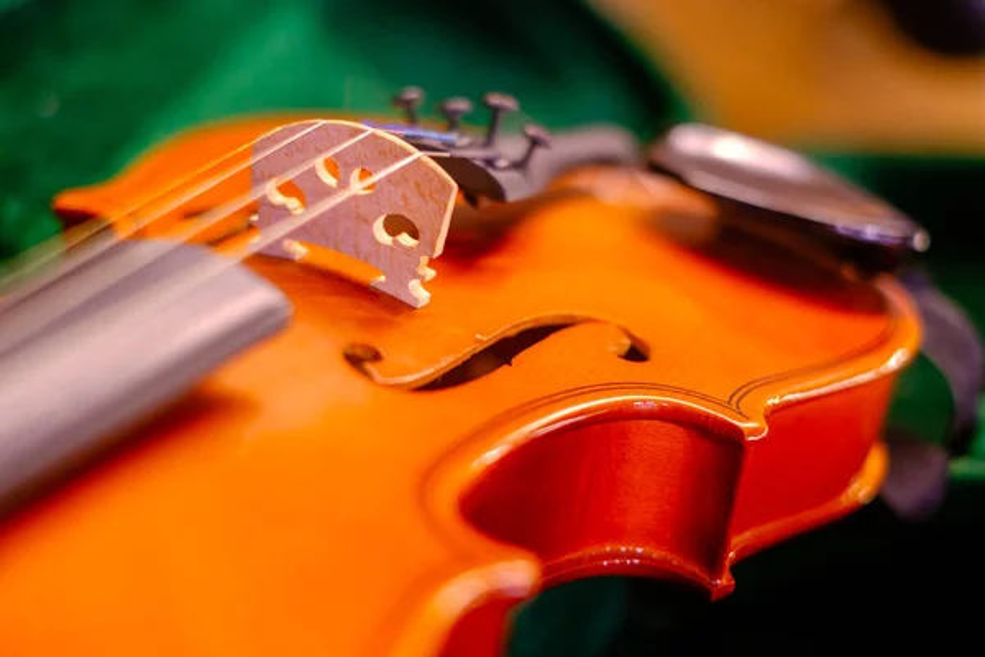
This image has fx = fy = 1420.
3D distance between the spot at pixel [274, 391] and the violin bridge at [358, 204]	1.8 inches
3D distance between the spot at pixel [273, 376] and the spot at pixel [544, 368]	2.0 inches
the violin bridge at [358, 204] z-depth	10.4 inches
the spot at pixel [274, 391] camera distance	9.2 inches
the spot at pixel [273, 376] depth (from camera)	9.3 inches
